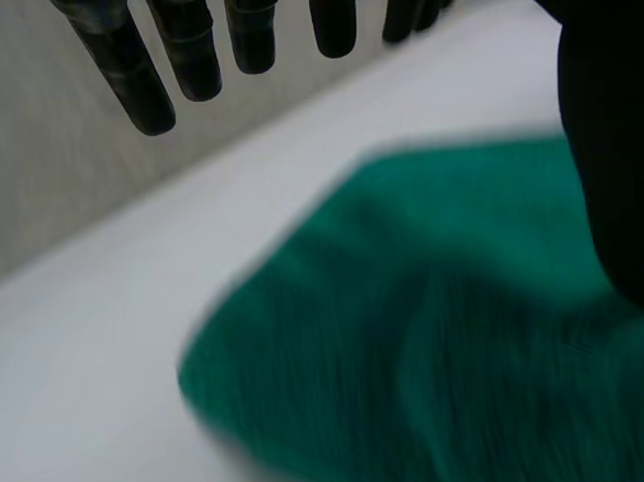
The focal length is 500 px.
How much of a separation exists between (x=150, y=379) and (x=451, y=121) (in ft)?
0.966

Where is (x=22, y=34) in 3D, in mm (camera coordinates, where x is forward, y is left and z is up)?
(545, 316, 218)

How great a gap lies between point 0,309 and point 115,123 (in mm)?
244

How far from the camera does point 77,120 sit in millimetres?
586

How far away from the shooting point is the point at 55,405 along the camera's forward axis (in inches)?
11.21

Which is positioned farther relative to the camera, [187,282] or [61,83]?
[61,83]

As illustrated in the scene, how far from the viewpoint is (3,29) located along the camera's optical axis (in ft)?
1.759

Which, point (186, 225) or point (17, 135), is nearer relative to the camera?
point (186, 225)

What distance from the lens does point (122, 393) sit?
266 mm

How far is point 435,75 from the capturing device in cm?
56.1

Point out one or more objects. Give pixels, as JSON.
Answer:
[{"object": "green towel", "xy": [451, 370]}]

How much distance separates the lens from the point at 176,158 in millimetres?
650

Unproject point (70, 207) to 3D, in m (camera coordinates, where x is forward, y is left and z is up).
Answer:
(0.600, 0.294, 0.039)

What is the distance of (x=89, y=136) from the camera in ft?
1.954

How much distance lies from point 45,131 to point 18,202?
8.5 centimetres

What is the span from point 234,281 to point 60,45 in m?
0.415

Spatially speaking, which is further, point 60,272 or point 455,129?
point 60,272

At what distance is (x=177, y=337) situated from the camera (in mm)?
291
